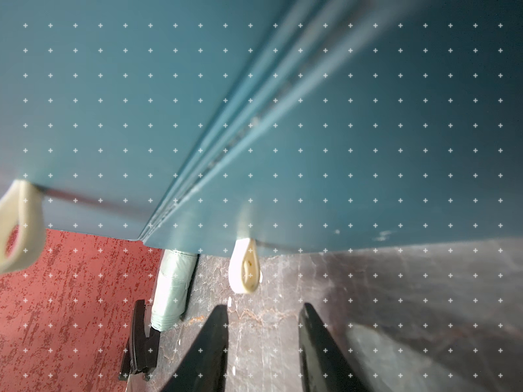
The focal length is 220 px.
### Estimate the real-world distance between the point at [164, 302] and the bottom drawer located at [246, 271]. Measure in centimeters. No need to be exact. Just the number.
22

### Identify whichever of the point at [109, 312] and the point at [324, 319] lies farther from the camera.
point at [109, 312]

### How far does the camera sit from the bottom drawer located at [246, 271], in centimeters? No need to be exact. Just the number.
9

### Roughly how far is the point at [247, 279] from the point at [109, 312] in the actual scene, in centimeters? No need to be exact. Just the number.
63

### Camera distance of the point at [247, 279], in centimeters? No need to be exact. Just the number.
9

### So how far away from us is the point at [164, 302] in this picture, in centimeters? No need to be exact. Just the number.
26

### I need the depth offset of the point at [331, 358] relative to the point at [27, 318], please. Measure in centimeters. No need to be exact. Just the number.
-40

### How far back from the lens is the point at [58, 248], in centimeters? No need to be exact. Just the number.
52

